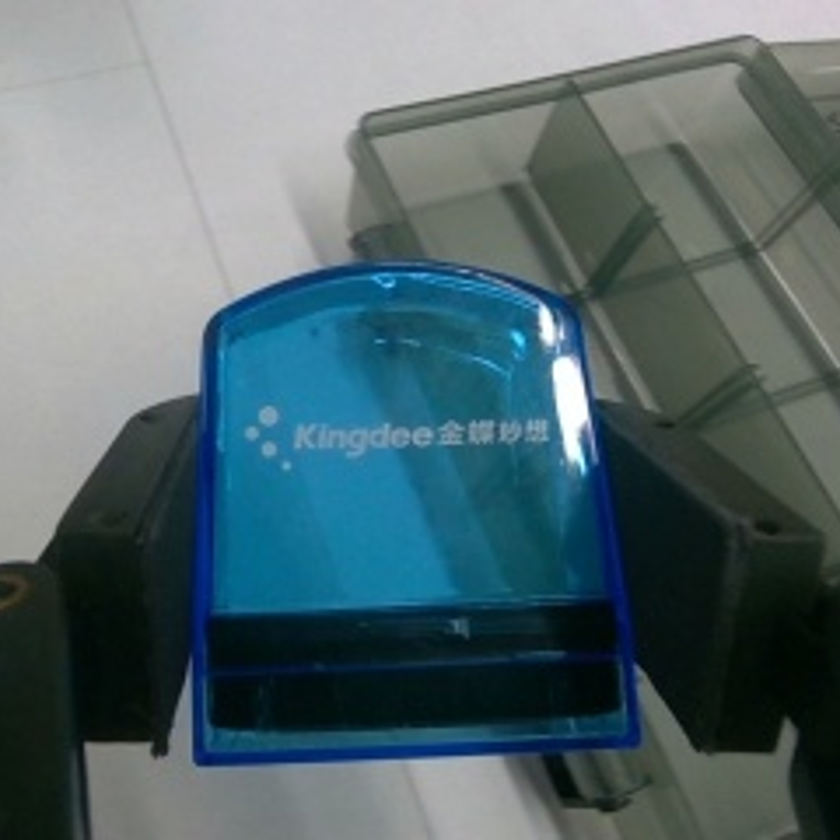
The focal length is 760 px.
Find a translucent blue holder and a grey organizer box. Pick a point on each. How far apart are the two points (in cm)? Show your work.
Translucent blue holder: pixel (414, 607), depth: about 7.5 cm
Grey organizer box: pixel (789, 204), depth: about 22.9 cm
Gap in the image plane: about 15.5 cm
Depth gap = 22.9 - 7.5 = 15.4 cm
Total distance = sqrt(gap in the image plane^2 + depth gap^2) = sqrt(15.5^2 + 15.4^2) = 21.8 cm
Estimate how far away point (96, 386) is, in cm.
20.7
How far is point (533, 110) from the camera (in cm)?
21.5
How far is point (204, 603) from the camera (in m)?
0.077
